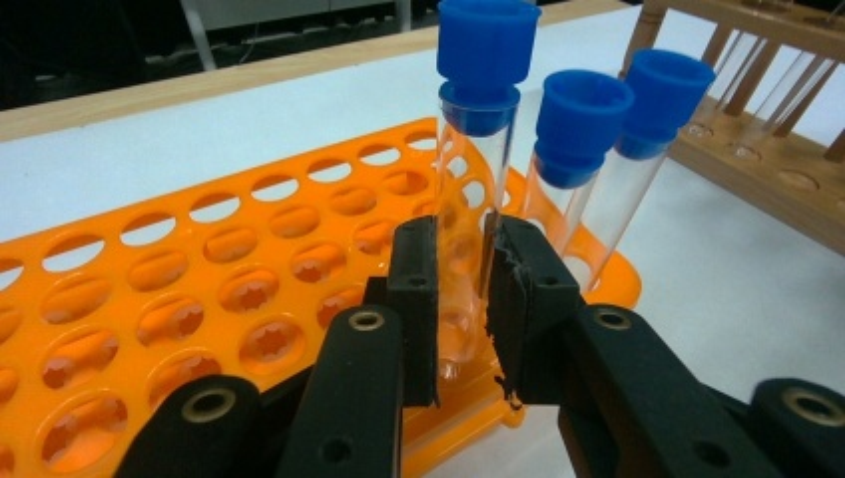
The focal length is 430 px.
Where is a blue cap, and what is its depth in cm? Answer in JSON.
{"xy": [588, 100], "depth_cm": 7.9}
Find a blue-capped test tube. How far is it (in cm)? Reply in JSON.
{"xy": [489, 28], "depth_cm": 5.6}
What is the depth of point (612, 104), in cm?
7.7
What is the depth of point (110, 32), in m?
1.289
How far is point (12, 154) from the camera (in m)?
0.261
